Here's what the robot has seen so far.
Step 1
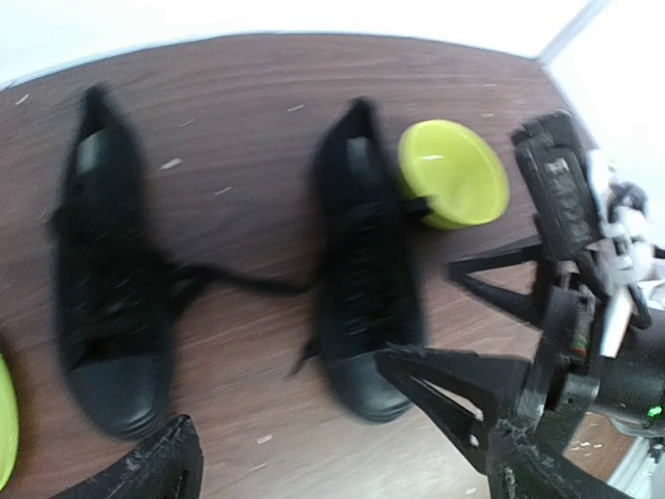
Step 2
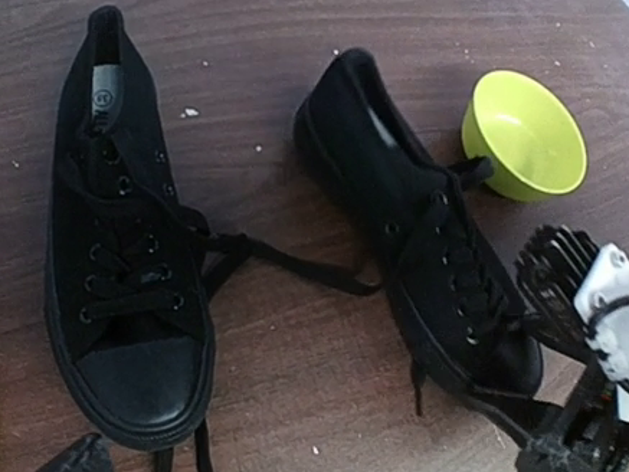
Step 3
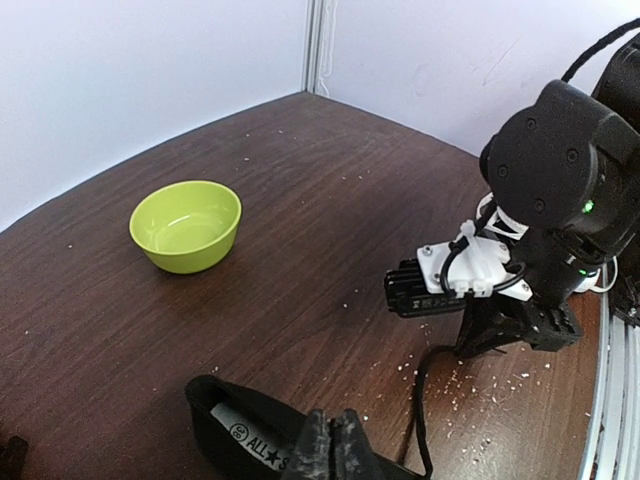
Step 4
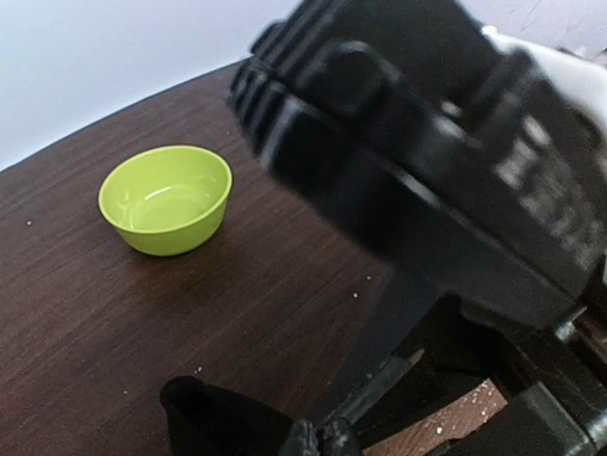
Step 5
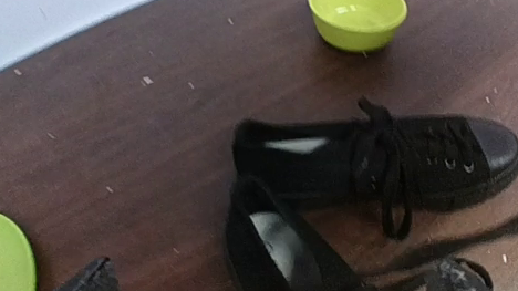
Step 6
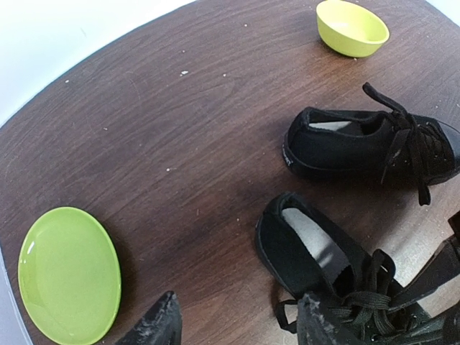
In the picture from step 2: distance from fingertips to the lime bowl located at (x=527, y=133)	37.6 cm
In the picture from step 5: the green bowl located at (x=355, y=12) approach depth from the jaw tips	39.4 cm
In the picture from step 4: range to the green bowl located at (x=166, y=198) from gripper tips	30.6 cm
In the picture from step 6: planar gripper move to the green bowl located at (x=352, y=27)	right by 18.4 cm and up by 18.4 cm
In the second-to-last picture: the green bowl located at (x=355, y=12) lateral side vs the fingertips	right
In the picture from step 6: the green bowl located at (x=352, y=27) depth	30.7 cm
